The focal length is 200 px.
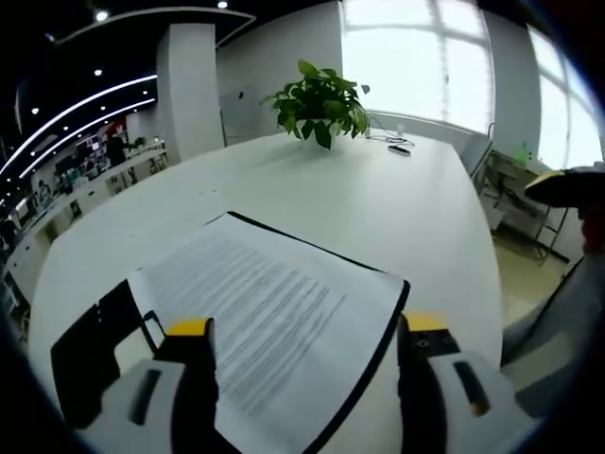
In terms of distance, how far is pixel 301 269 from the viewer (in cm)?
21.3

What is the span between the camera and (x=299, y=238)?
27.8cm

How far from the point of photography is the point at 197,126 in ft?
7.057

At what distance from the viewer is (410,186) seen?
1.399 feet

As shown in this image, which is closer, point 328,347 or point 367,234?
point 328,347

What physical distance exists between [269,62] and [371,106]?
167.0 cm

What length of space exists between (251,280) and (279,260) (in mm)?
40

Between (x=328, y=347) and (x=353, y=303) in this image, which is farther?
(x=353, y=303)

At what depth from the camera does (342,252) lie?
0.820ft

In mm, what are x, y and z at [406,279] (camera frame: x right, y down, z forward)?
(118, 61, 203)

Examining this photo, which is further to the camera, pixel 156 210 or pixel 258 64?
pixel 258 64

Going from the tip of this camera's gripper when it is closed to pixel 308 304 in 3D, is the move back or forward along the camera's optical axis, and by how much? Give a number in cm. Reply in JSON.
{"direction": "forward", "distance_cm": 5.9}

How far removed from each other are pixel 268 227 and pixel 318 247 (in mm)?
87

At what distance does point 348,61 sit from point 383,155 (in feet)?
6.465

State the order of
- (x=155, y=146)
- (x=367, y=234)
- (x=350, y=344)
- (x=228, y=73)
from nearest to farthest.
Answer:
(x=350, y=344), (x=367, y=234), (x=228, y=73), (x=155, y=146)

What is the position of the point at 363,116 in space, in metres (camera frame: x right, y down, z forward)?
(0.236, -0.444, 0.690)

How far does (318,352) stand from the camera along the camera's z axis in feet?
0.439

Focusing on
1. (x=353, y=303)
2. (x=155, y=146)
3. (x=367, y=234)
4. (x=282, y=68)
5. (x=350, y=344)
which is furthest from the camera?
(x=155, y=146)

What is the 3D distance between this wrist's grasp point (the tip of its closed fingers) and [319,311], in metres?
0.055

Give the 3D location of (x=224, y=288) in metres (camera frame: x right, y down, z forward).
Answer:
(-0.085, 0.066, 0.192)

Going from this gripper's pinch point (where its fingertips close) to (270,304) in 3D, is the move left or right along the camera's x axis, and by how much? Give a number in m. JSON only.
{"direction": "left", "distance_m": 0.036}

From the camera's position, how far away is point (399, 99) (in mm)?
1665

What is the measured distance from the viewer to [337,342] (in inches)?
5.50

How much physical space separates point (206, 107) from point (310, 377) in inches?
118.61

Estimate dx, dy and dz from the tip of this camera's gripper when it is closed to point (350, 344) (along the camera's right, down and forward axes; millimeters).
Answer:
(33, 36, 21)

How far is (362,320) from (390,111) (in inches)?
91.25

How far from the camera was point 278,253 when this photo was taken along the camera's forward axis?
23.6 cm
